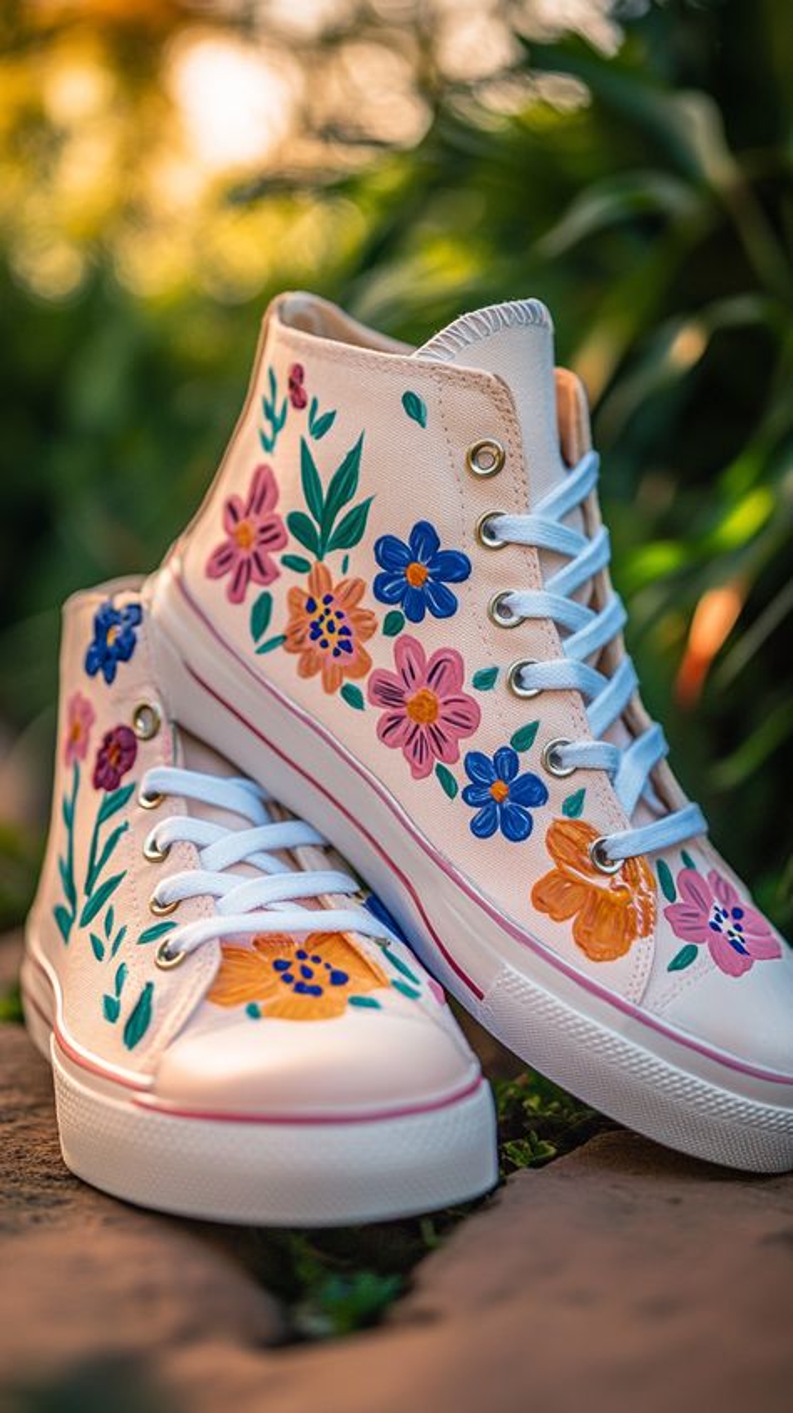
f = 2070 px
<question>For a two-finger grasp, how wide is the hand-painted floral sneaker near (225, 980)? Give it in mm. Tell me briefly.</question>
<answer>Roughly 91 millimetres.</answer>
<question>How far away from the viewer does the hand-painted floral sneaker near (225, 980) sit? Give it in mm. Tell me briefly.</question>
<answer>520 millimetres.</answer>
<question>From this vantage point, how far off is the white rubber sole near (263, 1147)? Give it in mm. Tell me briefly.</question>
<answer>481 millimetres from the camera.</answer>
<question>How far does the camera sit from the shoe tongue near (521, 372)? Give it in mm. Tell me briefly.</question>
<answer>The depth is 584 millimetres.</answer>
